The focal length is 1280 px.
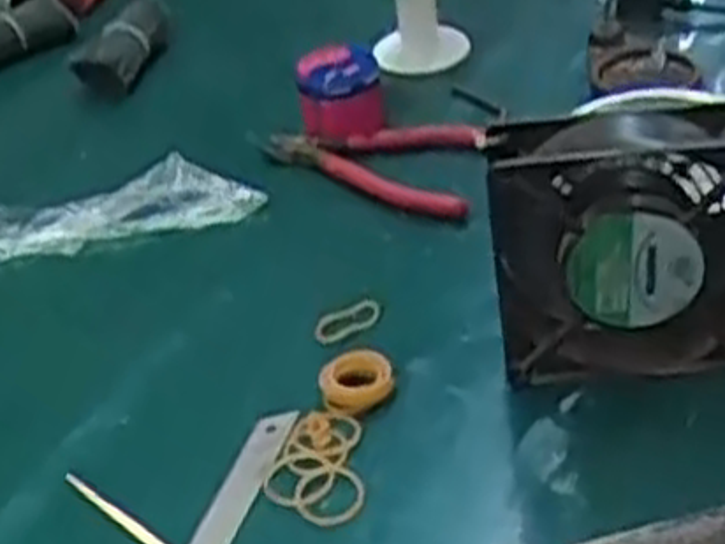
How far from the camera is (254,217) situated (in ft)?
2.40

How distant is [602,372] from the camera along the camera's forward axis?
579 mm

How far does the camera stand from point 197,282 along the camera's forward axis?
2.257ft

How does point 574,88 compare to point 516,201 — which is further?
point 574,88

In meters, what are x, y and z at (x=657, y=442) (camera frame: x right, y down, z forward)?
(0.135, 0.078, 0.579)

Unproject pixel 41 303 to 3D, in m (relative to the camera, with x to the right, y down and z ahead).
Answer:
(-0.167, 0.017, 0.683)

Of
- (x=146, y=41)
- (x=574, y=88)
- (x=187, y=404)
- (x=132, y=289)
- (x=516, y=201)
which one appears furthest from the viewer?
(x=146, y=41)

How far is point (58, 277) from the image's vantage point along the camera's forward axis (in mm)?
716

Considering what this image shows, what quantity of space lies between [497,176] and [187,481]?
0.628 feet

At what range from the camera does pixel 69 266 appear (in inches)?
28.49

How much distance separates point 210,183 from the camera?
0.76 meters

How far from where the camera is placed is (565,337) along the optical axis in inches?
22.83

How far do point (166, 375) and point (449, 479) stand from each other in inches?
6.18

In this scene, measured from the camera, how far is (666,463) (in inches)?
22.89

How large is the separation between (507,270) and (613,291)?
0.170 ft

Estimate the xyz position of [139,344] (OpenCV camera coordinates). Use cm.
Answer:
(-11.1, 3.6, 65.0)

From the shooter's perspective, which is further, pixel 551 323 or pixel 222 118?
pixel 222 118

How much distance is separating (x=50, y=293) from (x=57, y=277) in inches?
0.80

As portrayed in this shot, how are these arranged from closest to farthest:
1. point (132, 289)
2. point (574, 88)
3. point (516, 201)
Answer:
point (516, 201) < point (132, 289) < point (574, 88)

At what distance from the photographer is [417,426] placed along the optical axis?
58.4 centimetres

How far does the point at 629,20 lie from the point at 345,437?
1.387 feet

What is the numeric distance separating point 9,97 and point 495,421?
486 millimetres

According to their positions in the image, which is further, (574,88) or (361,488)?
(574,88)
